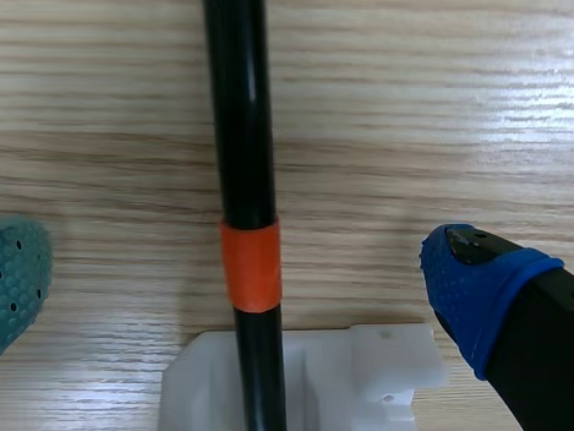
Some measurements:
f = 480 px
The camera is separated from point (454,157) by 12.5 centimeters.
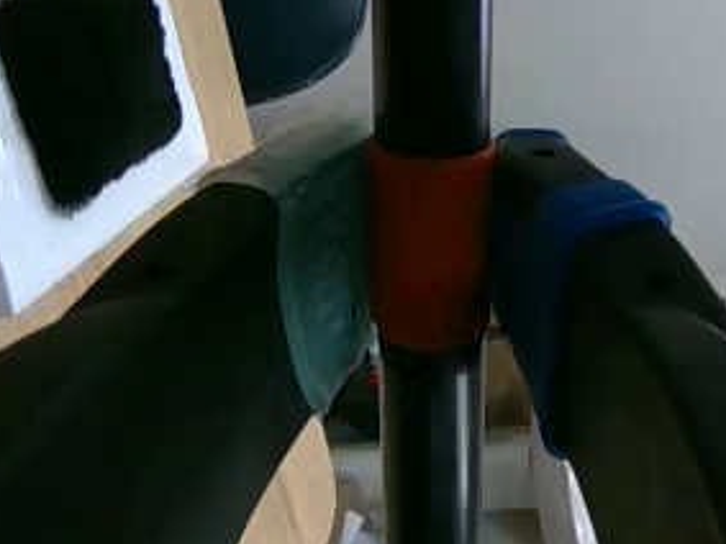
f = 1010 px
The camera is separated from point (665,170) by 210.7 centimeters.
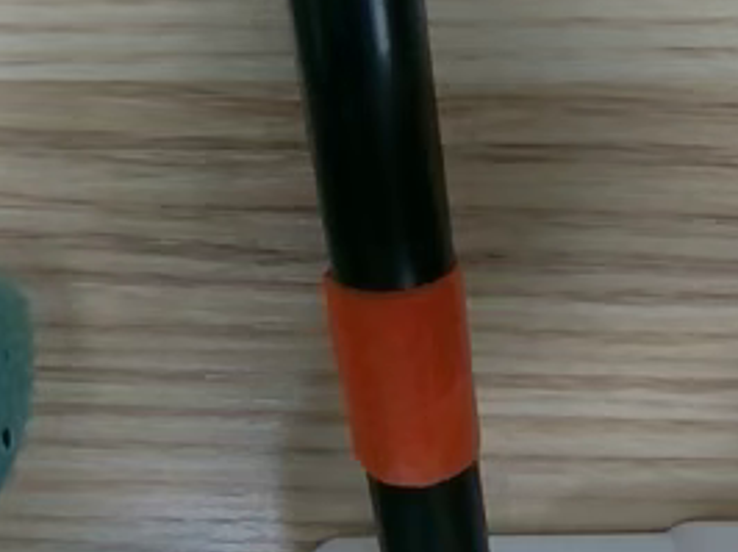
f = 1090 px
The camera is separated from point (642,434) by 13.8 centimeters.
